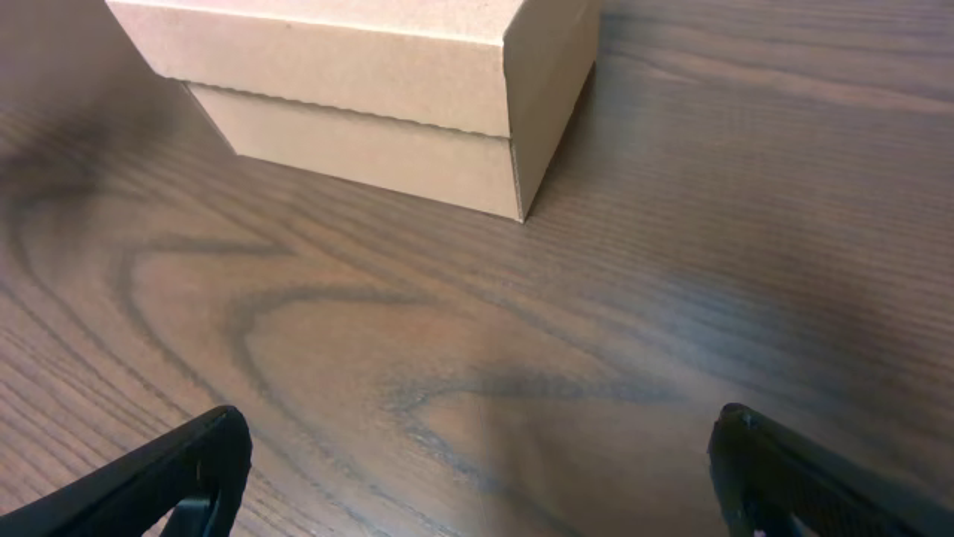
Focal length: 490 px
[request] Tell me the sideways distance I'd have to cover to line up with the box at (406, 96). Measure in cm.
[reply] Roughly 2.6 cm to the left.
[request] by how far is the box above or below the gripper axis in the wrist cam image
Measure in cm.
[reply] The box is 5.4 cm up.
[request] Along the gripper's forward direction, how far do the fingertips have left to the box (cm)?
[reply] Roughly 12.2 cm.
